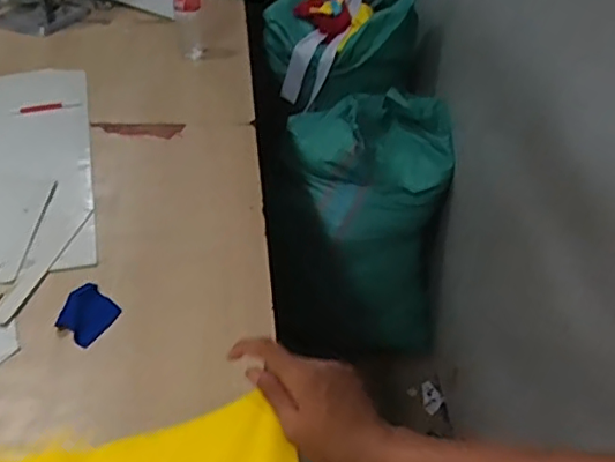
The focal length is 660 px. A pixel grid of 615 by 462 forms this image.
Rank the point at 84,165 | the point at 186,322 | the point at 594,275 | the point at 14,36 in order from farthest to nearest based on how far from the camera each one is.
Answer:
the point at 14,36
the point at 84,165
the point at 594,275
the point at 186,322

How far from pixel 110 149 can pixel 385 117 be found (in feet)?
2.744

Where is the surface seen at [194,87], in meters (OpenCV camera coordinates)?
(-0.261, -0.332, 1.526)

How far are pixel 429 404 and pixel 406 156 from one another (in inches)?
26.93

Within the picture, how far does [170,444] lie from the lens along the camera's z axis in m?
0.569

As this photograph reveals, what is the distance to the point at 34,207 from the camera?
1096mm

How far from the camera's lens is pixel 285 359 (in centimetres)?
59.2

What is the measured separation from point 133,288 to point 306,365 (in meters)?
0.485

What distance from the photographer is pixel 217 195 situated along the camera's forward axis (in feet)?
3.873

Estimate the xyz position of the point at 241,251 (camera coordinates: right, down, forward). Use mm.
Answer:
(-108, 33, 1087)

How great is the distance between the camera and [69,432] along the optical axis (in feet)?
2.589

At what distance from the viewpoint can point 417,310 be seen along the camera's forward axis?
190.7cm

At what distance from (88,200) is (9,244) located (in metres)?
0.172

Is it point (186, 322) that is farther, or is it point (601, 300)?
point (601, 300)

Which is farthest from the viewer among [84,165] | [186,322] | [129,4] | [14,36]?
[129,4]

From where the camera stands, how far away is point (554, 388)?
50.64 inches

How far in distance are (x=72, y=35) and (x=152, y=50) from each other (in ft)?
0.731

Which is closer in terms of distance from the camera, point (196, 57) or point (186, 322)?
point (186, 322)

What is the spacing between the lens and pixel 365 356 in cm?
188.7

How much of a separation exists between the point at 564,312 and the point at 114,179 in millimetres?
870

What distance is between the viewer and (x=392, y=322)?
1894mm

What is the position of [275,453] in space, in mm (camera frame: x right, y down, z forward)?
(-29, 197, 588)

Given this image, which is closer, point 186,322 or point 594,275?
point 186,322
